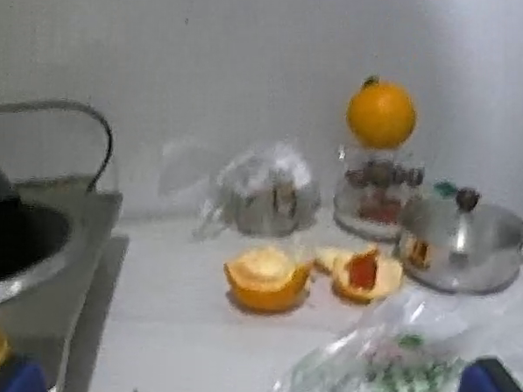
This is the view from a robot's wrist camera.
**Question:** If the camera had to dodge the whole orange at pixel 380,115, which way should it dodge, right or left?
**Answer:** left

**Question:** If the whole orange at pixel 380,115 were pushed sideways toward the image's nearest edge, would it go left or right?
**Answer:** right

